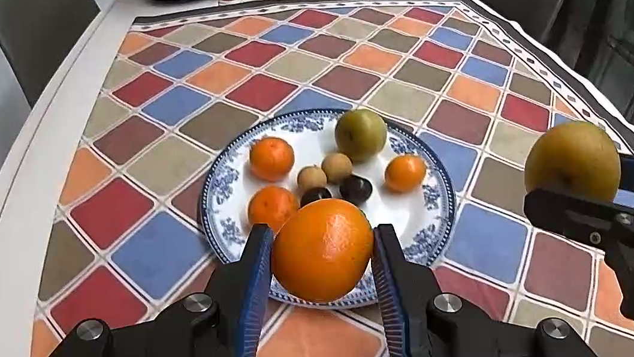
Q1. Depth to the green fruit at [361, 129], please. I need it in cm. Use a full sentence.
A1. In camera coordinates, the green fruit at [361, 129] has a depth of 33.0 cm.

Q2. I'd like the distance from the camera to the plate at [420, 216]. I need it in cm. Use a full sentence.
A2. The distance between the lens and the plate at [420, 216] is 29.9 cm.

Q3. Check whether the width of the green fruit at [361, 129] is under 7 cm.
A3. Yes

